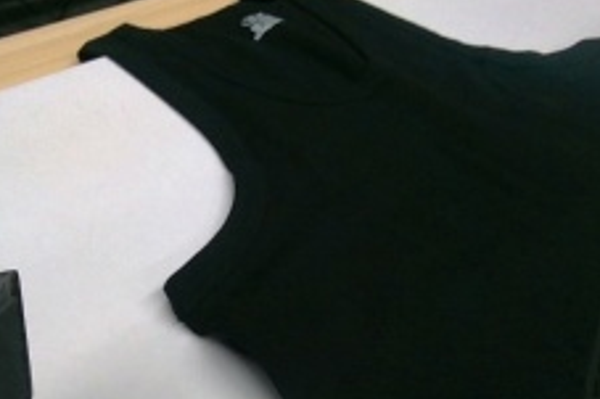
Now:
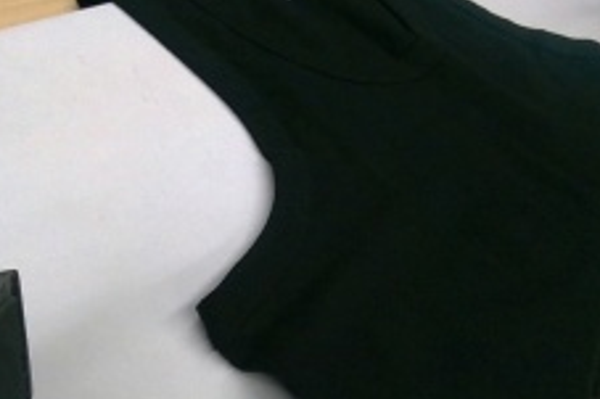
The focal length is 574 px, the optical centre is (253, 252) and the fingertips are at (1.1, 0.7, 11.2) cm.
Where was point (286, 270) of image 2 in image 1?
[240, 256]
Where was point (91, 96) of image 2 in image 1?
[85, 132]
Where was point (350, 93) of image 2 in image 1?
[306, 113]
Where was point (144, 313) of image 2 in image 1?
[123, 296]
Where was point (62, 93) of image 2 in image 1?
[62, 132]
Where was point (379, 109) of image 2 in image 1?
[331, 124]
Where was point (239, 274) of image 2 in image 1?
[200, 261]
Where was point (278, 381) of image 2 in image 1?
[228, 341]
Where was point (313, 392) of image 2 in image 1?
[258, 348]
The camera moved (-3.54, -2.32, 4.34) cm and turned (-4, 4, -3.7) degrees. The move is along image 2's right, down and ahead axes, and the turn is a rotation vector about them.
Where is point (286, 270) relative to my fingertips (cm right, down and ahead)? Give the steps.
In image 1: (240, 256)
Lens distortion: small
Without the rotation = (240, 256) rotated by (4, -4, 3.7) degrees = (201, 214)
Shift in x = 201 - 286 = -85 px
Pixels from centre = 201 - 253 = -52 px
Depth = (focal length * move right - pixels from centre * move ahead) / shift = (574 * (-3.54) - (-52) * 4.34) / (-85) = (-2031.96 - (-225.68)) / (-85) = -1806.28 / (-85) = 21.3 cm
Right of the camera = (x - centre x) * depth / focal length = (286 - 253) * 21.3 / 574 = 1.2 cm
Down from the camera = (y - centre y) * depth / focal length = (270 - 252) * 21.3 / 574 = 0.7 cm
Offset = (right, down, depth) - fingertips = (1.2, 0.7, 21.3) - (1.1, 0.7, 11.2) = (0.1, 0.0, 10.1) cm
Would the fingertips close on that exact spot? no
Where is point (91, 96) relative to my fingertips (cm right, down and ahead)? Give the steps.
In image 1: (85, 132)
Lens distortion: small
Without the rotation = (85, 132) rotated by (4, -4, 3.7) degrees = (47, 74)
Shift in x = 47 - 91 = -44 px
Pixels from centre = 47 - 253 = -206 px
Depth = (focal length * move right - pixels from centre * move ahead) / shift = (574 * (-3.54) - (-206) * 4.34) / (-44) = (-2031.96 - (-894.04)) / (-44) = -1137.92 / (-44) = 25.9 cm
Right of the camera = (x - centre x) * depth / focal length = (91 - 253) * 25.9 / 574 = -7.3 cm
Down from the camera = (y - centre y) * depth / focal length = (96 - 252) * 25.9 / 574 = -7.0 cm
Offset = (right, down, depth) - fingertips = (-7.3, -7.0, 25.9) - (1.1, 0.7, 11.2) = (-8.4, -7.7, 14.7) cm
Would the fingertips close on that exact spot? no
